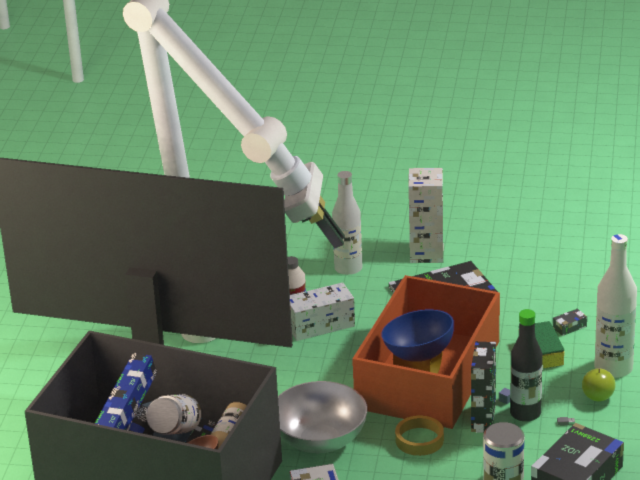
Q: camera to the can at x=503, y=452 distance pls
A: 3.76 meters
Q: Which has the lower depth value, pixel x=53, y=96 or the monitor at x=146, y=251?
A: the monitor at x=146, y=251
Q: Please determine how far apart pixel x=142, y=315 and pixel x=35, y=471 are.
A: 0.39 meters
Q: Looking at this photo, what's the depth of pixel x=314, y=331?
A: 4.24 meters
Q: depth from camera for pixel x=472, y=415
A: 3.94 meters
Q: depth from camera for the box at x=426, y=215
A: 4.39 meters
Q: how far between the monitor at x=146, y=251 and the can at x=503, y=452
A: 0.78 meters
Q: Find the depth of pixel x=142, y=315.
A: 4.00 meters
